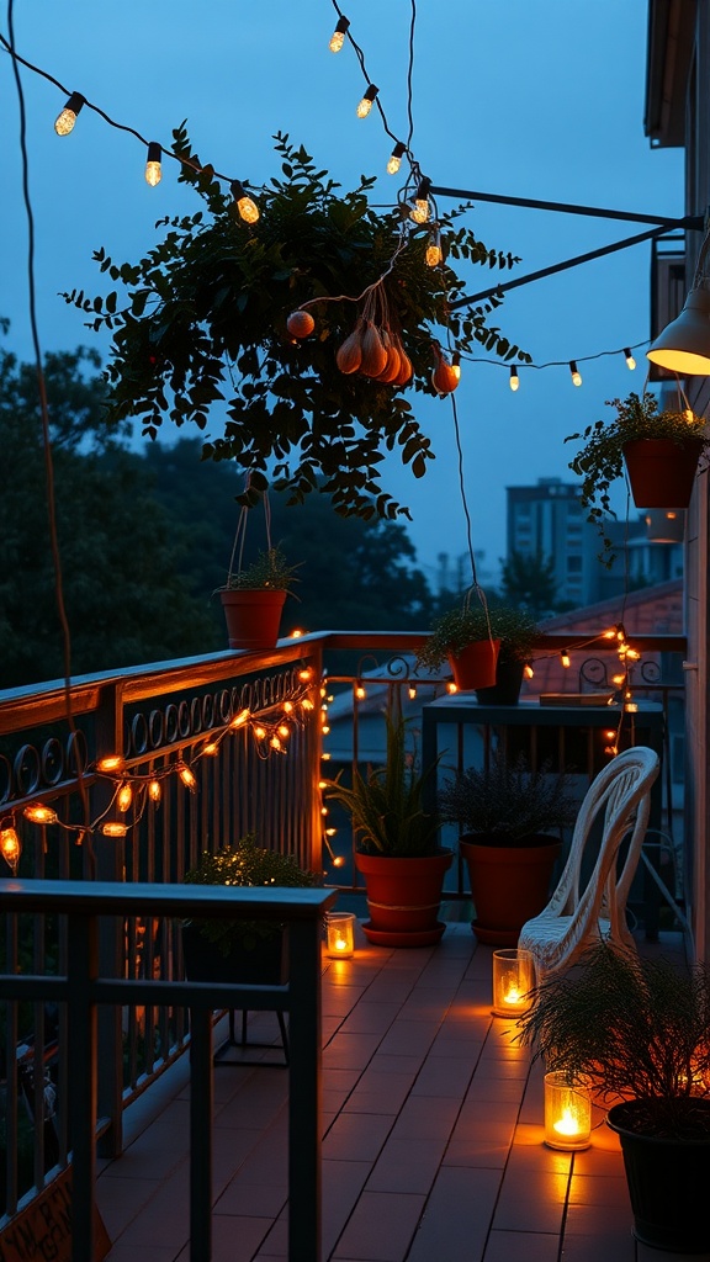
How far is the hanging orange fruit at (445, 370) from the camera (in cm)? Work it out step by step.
Edge pixels: (436, 342), (442, 397)
Actual span ≈ 12.0 cm
Span in the image = √((442 − 436)² + (397 − 342)²) = 55 px
Focal length ≈ 1340 px
Depth = focal length × actual span ÷ span in the image = 1340 × 12.0 ÷ 55 = 292.4 cm
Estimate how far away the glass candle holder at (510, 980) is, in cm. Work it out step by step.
Edge pixels: (513, 949), (513, 1018)
Actual span ≈ 21.5 cm
Span in the image = 1018 − 949 = 69 px
Depth = focal length × actual span ÷ span in the image = 1340 × 21.5 ÷ 69 = 417.5 cm
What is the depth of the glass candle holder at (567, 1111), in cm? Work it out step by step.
Edge pixels: (564, 1073), (565, 1151)
Actual span ≈ 18.3 cm
Span in the image = √((565 − 564)² + (1151 − 1073)²) = 78 px
Depth = focal length × actual span ÷ span in the image = 1340 × 18.3 ÷ 78 = 314.4 cm
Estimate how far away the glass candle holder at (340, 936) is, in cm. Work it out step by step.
Edge pixels: (340, 913), (340, 959)
Actual span ≈ 16.8 cm
Span in the image = 959 − 913 = 46 px
Depth = focal length × actual span ÷ span in the image = 1340 × 16.8 ÷ 46 = 489.4 cm
